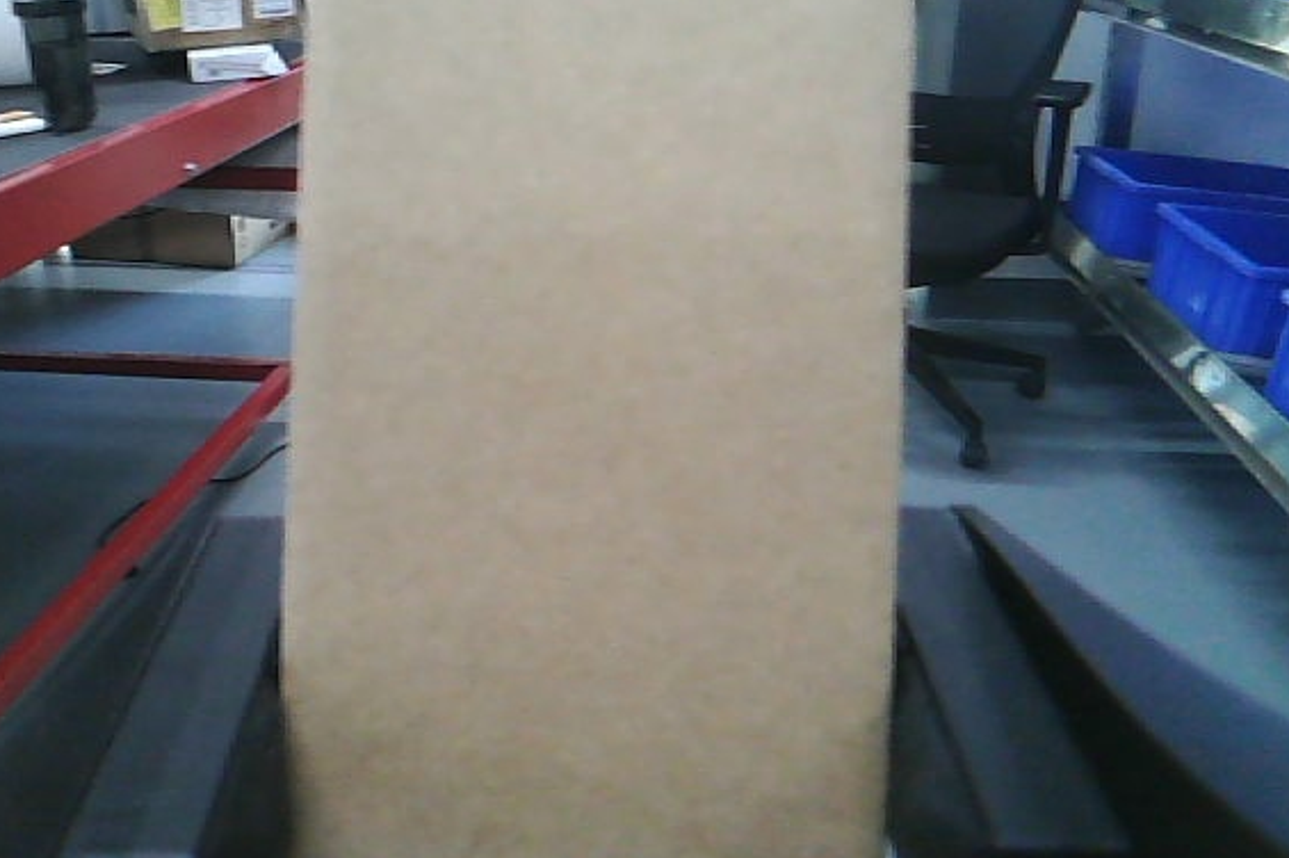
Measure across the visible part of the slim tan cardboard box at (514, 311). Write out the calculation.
Actual span ≈ 4.5 cm
Edge pixels: (298, 304), (902, 324)
Apparent span = √((902 - 298)² + (324 - 304)²) = 604 px
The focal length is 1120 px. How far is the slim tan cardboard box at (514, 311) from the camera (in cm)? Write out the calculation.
Distance = focal length · actual span / apparent span = 1120 · 4.5 / 604 = 8.3 cm
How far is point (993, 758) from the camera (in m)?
0.073
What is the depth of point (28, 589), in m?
1.832
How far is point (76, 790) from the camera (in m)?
0.071
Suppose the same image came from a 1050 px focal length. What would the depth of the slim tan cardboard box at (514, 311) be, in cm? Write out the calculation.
Distance = focal length · actual span / apparent span = 1050 · 4.5 / 604 = 7.8 cm
